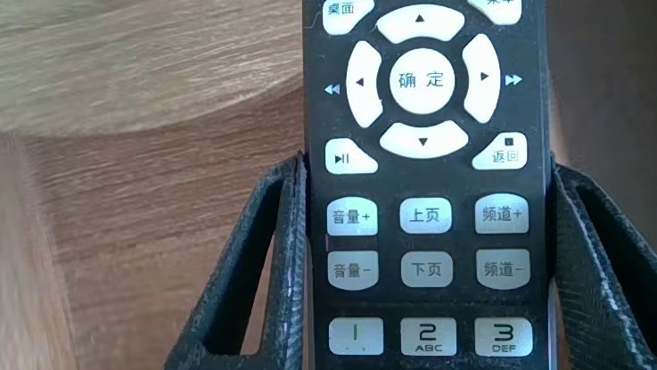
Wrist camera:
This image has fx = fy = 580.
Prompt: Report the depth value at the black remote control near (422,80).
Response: 10.2 centimeters.

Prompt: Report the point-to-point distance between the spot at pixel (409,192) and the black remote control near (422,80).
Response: 2.0 centimeters.

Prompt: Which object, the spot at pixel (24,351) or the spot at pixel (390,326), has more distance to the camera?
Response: The spot at pixel (24,351).

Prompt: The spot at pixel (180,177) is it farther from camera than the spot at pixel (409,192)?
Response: Yes.

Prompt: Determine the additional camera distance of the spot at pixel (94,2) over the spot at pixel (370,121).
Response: 12.0 centimeters.

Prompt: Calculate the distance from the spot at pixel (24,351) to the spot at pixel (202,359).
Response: 26.2 centimeters.

